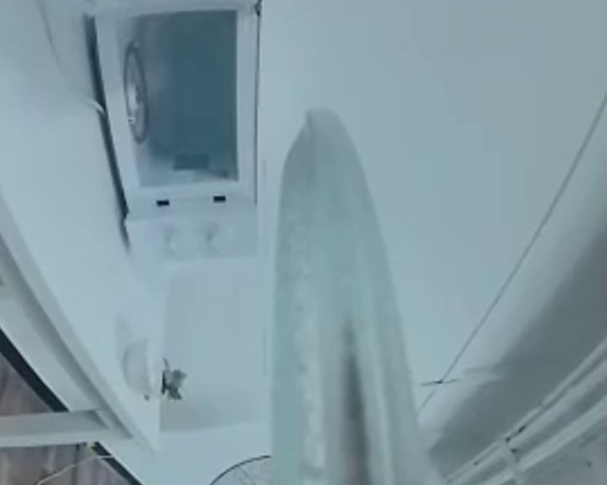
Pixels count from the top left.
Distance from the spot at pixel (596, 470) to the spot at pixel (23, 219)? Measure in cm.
337
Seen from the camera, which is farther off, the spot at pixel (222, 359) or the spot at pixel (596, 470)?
spot at pixel (596, 470)
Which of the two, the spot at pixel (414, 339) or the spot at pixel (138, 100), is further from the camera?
spot at pixel (414, 339)
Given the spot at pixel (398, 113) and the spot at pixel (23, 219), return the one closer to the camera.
spot at pixel (23, 219)
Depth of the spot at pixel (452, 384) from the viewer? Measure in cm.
188
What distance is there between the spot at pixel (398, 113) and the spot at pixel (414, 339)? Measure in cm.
102
